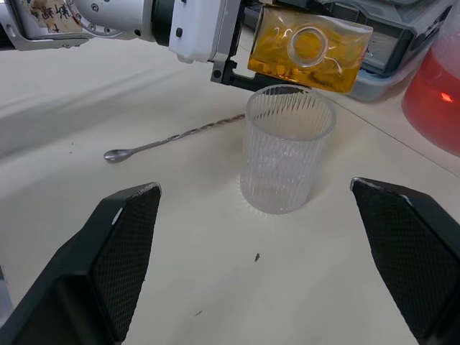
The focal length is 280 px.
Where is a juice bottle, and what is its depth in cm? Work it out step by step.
Pixel: (312, 50)
Endpoints: (257, 35), (362, 62)
Size in the image = sqrt((362 - 257)^2 + (62 - 35)^2) = 108 px
Actual size: about 8.1 cm
Depth = focal length * actual size / size in the image = 280 * 8.1 / 108 = 21.0 cm
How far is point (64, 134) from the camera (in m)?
0.31
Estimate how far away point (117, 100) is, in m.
0.36
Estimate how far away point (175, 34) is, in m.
0.21
